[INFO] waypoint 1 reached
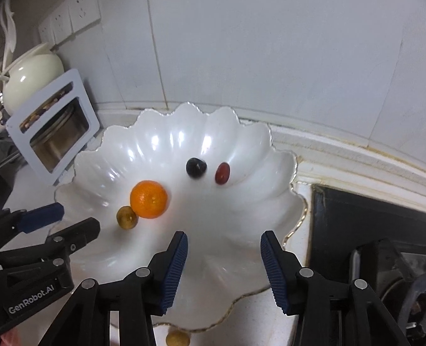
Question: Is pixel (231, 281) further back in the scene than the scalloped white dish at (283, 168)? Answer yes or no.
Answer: no

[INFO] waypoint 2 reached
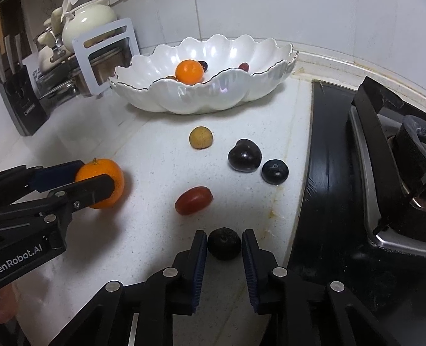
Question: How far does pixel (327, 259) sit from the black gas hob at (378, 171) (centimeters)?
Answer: about 7.7 cm

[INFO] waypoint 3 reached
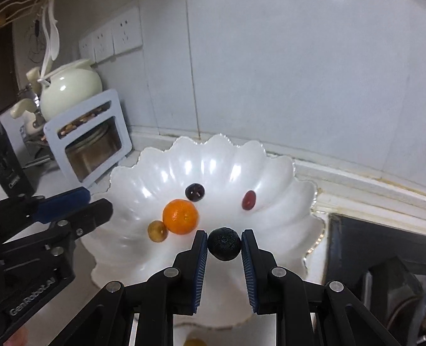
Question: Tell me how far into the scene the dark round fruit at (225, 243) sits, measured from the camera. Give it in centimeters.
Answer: about 11.0 cm

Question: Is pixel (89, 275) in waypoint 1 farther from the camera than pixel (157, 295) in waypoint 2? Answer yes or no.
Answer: yes

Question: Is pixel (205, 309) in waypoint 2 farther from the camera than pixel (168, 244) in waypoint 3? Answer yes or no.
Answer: no

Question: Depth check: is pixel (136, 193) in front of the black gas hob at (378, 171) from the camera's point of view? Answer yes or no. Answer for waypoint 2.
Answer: no

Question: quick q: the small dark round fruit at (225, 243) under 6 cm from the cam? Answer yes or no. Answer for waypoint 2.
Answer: no

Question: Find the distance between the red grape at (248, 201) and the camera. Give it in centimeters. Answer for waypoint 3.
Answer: about 26.7 cm

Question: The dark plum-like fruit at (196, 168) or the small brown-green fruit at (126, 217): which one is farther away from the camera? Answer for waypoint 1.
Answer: the dark plum-like fruit

